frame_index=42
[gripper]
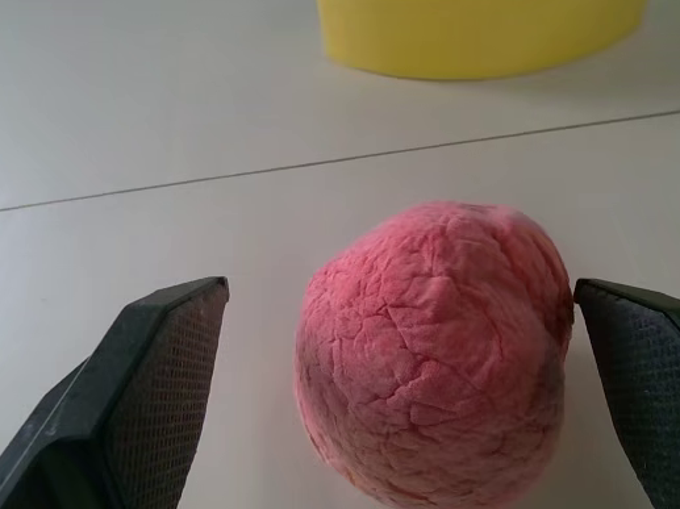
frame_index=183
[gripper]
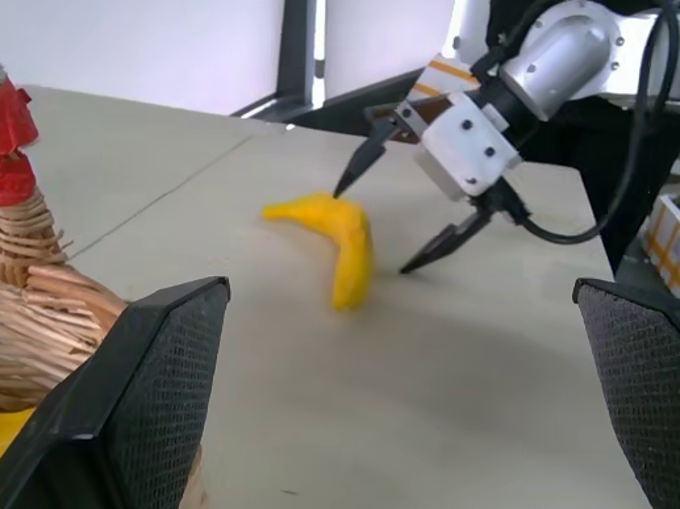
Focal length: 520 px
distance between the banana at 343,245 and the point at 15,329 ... 212 millimeters
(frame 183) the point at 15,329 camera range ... 202 millimeters
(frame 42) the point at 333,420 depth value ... 89 millimeters
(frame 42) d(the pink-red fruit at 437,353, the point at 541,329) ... 19 millimeters
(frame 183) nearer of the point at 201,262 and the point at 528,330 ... the point at 528,330
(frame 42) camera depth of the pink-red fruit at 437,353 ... 79 millimeters
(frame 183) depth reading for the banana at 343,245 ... 366 millimeters
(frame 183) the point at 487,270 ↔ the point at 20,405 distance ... 312 millimeters
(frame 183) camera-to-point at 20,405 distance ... 221 millimeters
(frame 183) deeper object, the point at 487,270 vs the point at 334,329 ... the point at 487,270
